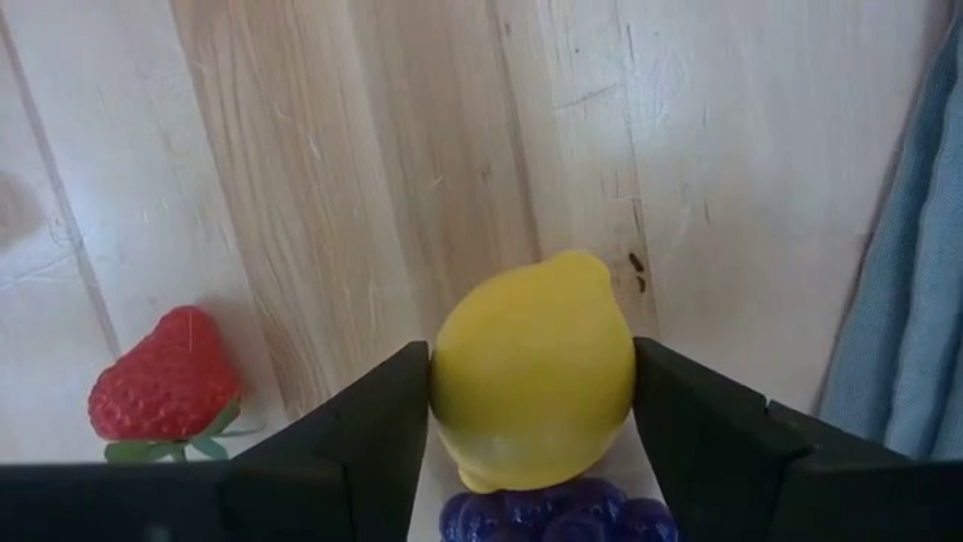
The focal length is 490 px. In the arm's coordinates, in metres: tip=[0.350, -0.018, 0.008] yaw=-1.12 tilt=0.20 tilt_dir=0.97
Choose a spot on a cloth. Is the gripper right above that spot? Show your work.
Cloth: pixel (894, 383)
Where the gripper would land: (531, 357)
Gap right in the picture ≈ 0.090 m
Gap up in the picture ≈ -0.010 m
Picture right, in the arm's axes = (cos(yaw), sin(yaw)) = (cos(-1.12), sin(-1.12)) = (0.436, -0.900)
Picture up, in the arm's axes = (-sin(yaw), cos(yaw)) = (0.900, 0.436)
Move = gap right · picture right + gap up · picture up = 0.090 · (0.436, -0.900) + (-0.010) · (0.900, 0.436) = (0.030, -0.085) m
Target = tip + move = (0.350, -0.018) + (0.030, -0.085) = (0.380, -0.103) m
Distance to move = √(0.030² + (-0.085)²) = 0.090 m
Lined up (within 0.02 m)? 0.090 ≥ 0.02, so no
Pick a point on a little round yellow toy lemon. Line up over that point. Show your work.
Little round yellow toy lemon: pixel (533, 362)
Where the gripper would land: (531, 357)
Gap right in the picture ≈ 0.000 m
Gap up in the picture ≈ 0.007 m
Picture right, in the arm's axes = (cos(yaw), sin(yaw)) = (cos(-1.12), sin(-1.12)) = (0.436, -0.900)
Picture up, in the arm's axes = (-sin(yaw), cos(yaw)) = (0.900, 0.436)
Move = gap right · picture right + gap up · picture up = 0.000 · (0.436, -0.900) + 0.007 · (0.900, 0.436) = (0.006, 0.003) m
Target = tip + move = (0.350, -0.018) + (0.006, 0.003) = (0.356, -0.015) m
Distance to move = √(0.006² + 0.003²) = 0.007 m
Lined up before the move (within 0.02 m)? 0.007 < 0.02, so yes
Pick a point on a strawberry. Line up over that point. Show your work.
Strawberry: pixel (166, 392)
Where the gripper would land: (531, 357)
Gap right in the picture ≈ -0.084 m
Gap up in the picture ≈ -0.010 m
Picture right, in the arm's axes = (cos(yaw), sin(yaw)) = (cos(-1.12), sin(-1.12)) = (0.436, -0.900)
Picture up, in the arm's axes = (-sin(yaw), cos(yaw)) = (0.900, 0.436)
Move = gap right · picture right + gap up · picture up = -0.084 · (0.436, -0.900) + (-0.010) · (0.900, 0.436) = (-0.046, 0.071) m
Target = tip + move = (0.350, -0.018) + (-0.046, 0.071) = (0.304, 0.053) m
Distance to move = √((-0.046)² + 0.071²) = 0.085 m
Lined up before the move (within 0.02 m)? 0.085 ≥ 0.02, so no
